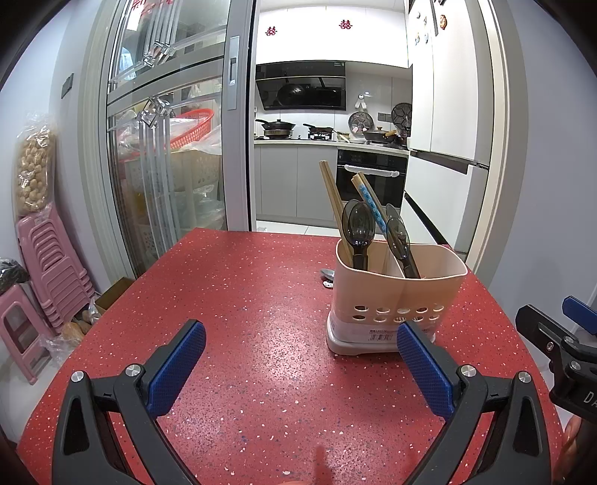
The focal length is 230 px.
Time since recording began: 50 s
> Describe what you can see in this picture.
A gripper with blue pads reaches over a speckled red table holding a pale pink utensil holder, with a kitchen behind it and pink stools stacked on the left.
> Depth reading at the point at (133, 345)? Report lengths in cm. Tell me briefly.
Depth: 25.5 cm.
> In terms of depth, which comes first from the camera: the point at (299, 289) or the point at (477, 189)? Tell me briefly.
The point at (299, 289), I think.
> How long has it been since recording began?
It has been 50 seconds since recording began.
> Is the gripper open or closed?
The gripper is open.
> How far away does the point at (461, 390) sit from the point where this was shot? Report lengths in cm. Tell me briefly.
The depth is 5.4 cm.
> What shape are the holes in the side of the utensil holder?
Small rounded ovals
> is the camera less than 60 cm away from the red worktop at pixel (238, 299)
Yes
